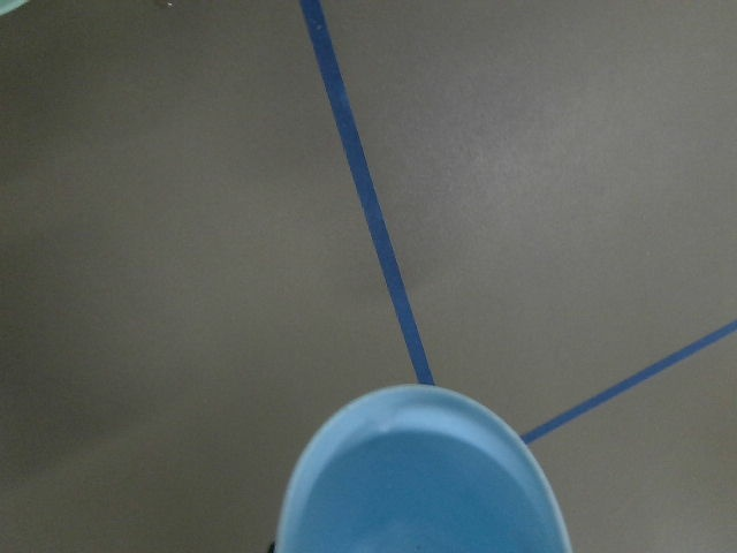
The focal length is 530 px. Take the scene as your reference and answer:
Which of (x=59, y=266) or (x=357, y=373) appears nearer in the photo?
(x=59, y=266)

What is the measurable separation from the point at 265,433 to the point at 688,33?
36.3cm

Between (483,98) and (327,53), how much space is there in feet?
0.306

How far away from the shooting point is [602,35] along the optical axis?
0.316 meters

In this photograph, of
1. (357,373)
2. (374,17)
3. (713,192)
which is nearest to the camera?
(374,17)

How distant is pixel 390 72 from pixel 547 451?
293 millimetres

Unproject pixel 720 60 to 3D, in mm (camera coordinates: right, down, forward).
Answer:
(235, -143, 353)

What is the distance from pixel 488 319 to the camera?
1.133 feet

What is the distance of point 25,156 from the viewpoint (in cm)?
23.1

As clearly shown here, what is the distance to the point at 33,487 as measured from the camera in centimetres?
27.2

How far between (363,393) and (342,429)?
15.9cm

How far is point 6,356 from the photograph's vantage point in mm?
251

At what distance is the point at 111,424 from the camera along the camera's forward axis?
278 mm

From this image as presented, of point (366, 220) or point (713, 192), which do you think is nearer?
point (366, 220)

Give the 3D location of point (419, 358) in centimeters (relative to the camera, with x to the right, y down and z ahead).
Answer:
(3.2, 5.3, 33.4)

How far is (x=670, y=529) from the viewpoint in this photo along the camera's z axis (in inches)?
18.99

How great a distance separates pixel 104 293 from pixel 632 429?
396 millimetres

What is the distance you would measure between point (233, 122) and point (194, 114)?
0.018 meters

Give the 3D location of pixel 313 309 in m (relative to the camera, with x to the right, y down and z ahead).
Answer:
(-0.031, 0.020, 0.300)

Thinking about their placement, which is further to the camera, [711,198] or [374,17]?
[711,198]

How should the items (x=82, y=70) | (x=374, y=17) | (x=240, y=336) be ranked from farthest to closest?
(x=240, y=336) > (x=374, y=17) > (x=82, y=70)

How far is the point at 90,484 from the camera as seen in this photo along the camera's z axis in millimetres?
282

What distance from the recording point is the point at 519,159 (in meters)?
0.320
